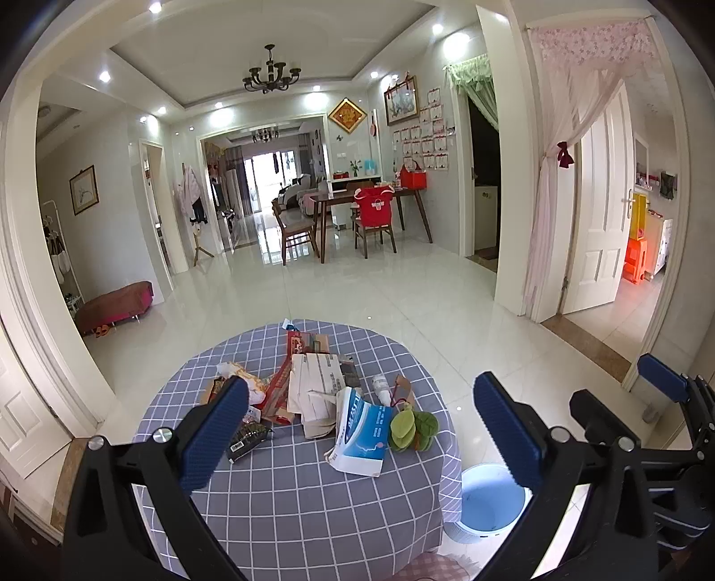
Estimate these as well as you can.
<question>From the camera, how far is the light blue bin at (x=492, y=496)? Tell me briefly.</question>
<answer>Estimated at 0.66 metres.</answer>
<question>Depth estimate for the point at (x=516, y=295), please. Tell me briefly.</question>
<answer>Close to 1.73 metres.</answer>
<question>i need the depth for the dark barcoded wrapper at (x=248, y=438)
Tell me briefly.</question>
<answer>About 0.34 metres.</answer>
